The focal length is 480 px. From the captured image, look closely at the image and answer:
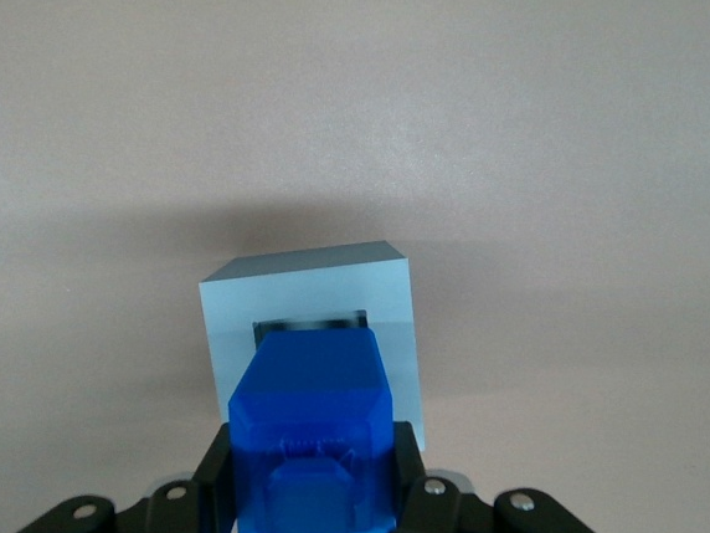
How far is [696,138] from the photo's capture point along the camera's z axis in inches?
11.28

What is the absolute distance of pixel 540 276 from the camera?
29.2cm

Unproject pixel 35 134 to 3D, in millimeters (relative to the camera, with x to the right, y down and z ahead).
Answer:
(-181, -75, 267)

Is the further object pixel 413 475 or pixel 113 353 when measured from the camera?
pixel 113 353

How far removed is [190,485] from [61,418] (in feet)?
0.760

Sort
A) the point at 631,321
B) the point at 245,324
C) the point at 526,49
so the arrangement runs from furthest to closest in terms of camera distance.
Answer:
the point at 631,321
the point at 526,49
the point at 245,324

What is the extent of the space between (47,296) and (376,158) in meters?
0.210

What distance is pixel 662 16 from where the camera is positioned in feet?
0.909

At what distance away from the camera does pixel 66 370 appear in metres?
0.285

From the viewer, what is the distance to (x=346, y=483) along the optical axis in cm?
12.2

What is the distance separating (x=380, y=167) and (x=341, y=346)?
13.3 centimetres

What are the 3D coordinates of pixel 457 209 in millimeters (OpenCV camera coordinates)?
(61, -34, 284)

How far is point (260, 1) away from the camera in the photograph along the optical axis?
264 mm

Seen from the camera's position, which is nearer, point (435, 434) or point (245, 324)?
point (245, 324)

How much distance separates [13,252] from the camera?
0.274 meters

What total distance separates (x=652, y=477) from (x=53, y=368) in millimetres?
386

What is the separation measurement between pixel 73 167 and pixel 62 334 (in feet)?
0.326

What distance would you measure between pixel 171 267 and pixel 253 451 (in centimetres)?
17.8

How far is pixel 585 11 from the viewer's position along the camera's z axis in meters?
0.274

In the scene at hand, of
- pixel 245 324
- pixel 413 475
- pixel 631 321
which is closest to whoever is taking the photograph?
pixel 413 475

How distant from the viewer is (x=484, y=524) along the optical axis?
10.0 cm

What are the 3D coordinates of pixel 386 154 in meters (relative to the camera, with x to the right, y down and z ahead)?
(0.018, -0.065, 0.278)

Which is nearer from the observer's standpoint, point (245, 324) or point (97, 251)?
point (245, 324)
